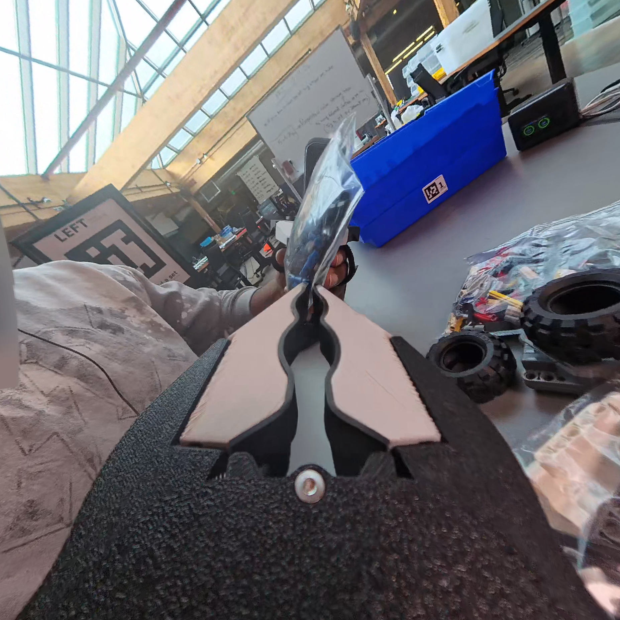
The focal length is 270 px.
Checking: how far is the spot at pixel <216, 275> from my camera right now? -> About 142.5 inches.
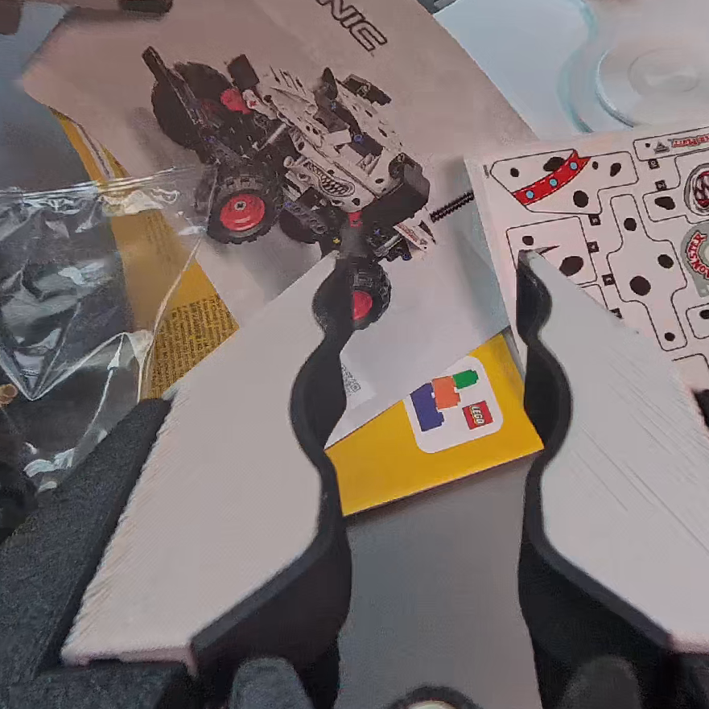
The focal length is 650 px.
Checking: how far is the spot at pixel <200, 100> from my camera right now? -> About 8.9 inches.
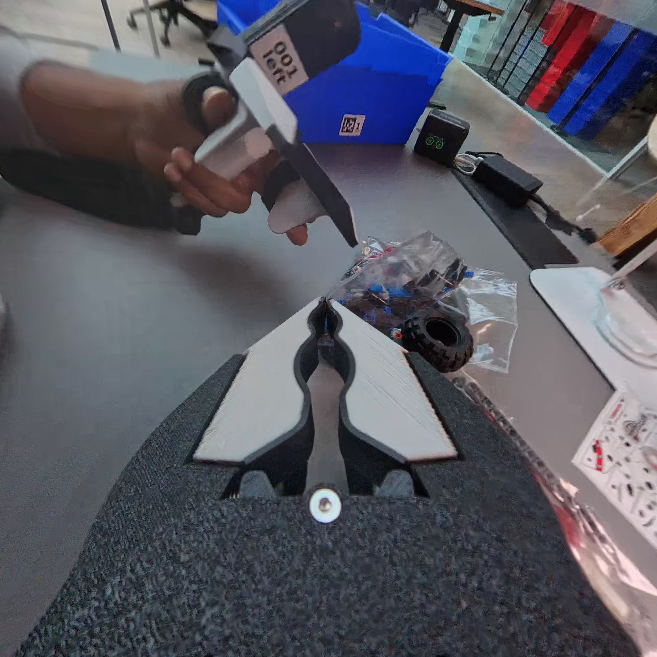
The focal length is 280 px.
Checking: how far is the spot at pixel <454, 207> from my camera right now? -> About 16.8 inches.
